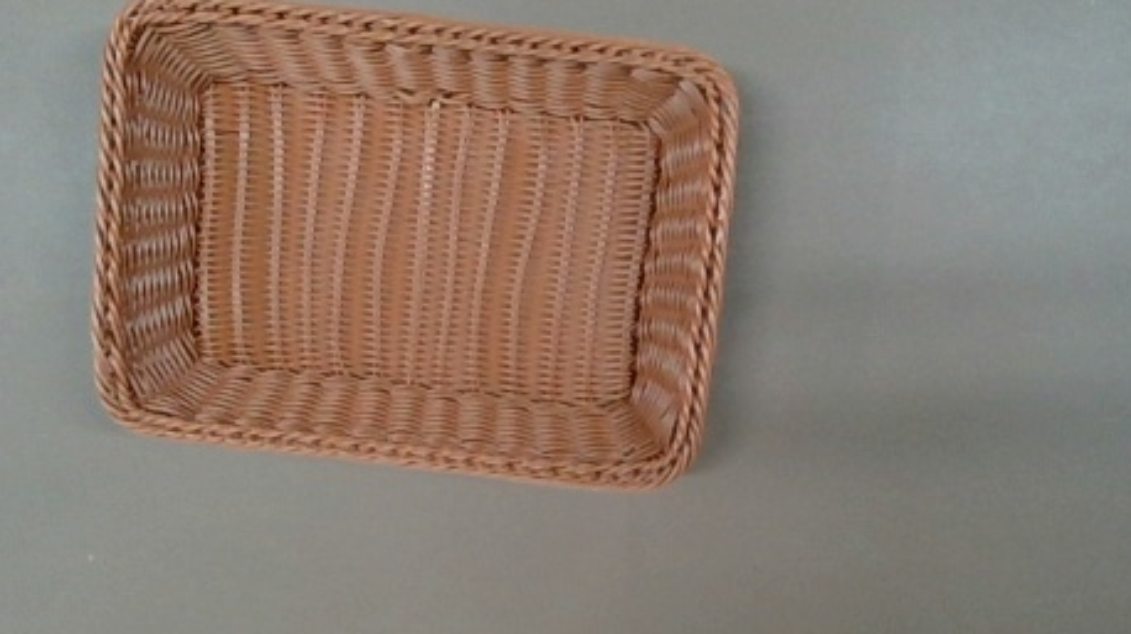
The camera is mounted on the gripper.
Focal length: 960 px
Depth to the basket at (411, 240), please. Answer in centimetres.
Roughly 58.4cm from the viewpoint.
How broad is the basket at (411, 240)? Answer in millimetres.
Around 243mm, I'd say.
